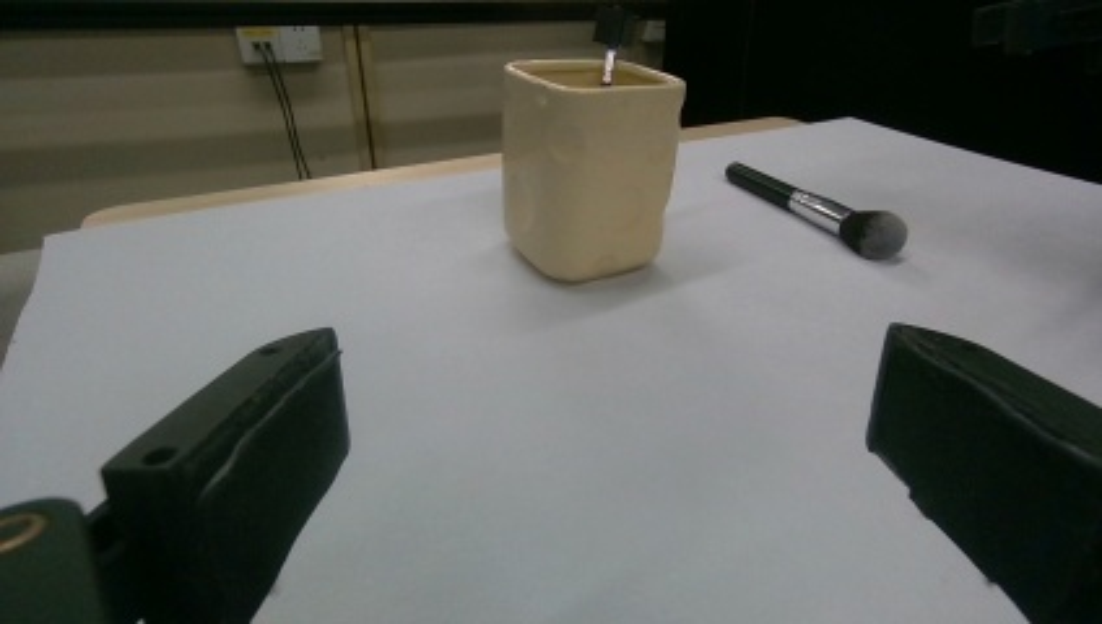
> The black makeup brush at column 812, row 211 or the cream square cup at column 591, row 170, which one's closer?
The cream square cup.
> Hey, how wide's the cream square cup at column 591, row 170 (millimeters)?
About 95 millimeters, judging by the image.
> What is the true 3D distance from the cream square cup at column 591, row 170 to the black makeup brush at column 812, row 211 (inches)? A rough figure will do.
roughly 8 inches
